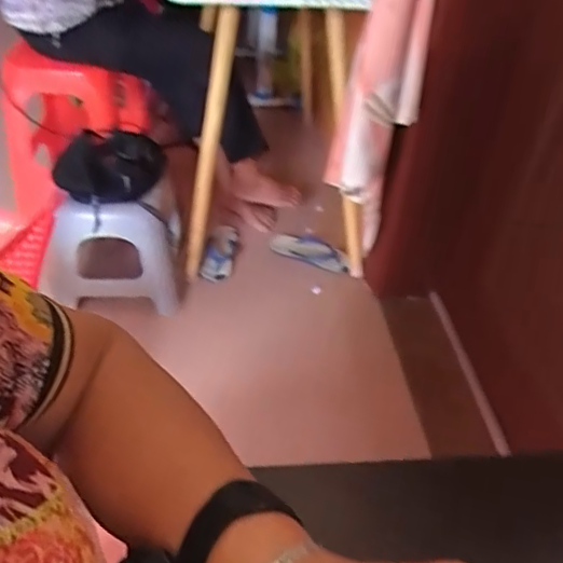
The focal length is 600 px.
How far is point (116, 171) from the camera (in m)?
1.354
